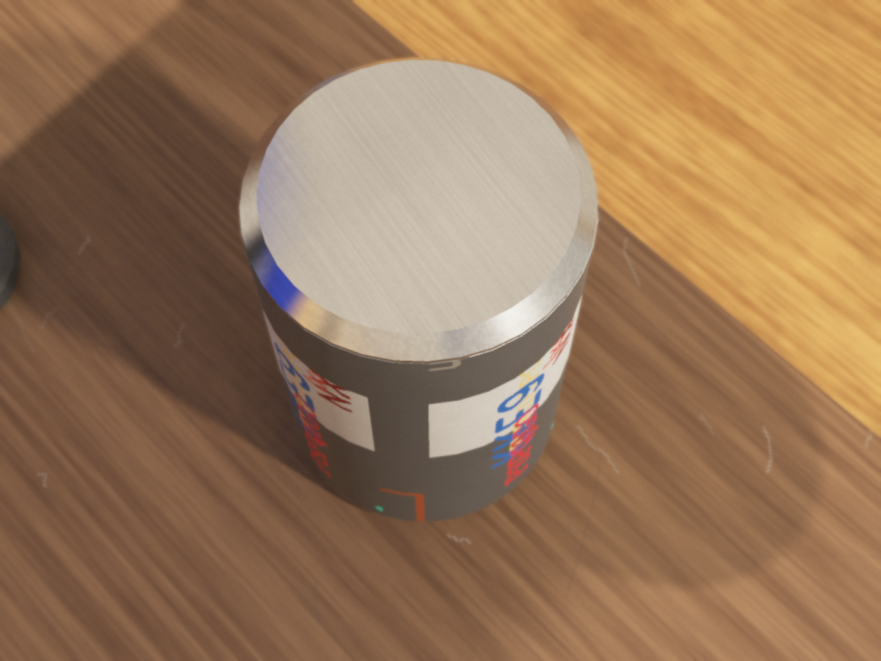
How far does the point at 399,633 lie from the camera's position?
31.4 cm

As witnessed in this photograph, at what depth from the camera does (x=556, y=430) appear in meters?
0.339

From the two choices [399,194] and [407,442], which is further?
[407,442]

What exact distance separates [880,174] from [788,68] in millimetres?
168

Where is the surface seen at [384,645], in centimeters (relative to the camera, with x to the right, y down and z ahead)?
(-1.5, 8.2, 31.2)

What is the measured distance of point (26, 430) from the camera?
1.112ft

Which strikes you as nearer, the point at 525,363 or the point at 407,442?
the point at 525,363

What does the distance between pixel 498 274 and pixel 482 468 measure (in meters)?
0.073

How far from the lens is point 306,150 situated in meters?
0.249

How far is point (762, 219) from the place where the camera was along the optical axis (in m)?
1.298

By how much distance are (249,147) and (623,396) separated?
0.142 m

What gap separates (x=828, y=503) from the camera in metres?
0.330

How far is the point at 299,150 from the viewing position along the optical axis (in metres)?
0.249

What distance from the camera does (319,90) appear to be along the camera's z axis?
0.839 feet

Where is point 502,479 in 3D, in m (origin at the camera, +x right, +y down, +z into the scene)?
(0.016, 0.039, 0.311)

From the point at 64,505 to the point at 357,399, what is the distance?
0.387ft

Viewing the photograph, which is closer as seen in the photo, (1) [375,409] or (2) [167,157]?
(1) [375,409]
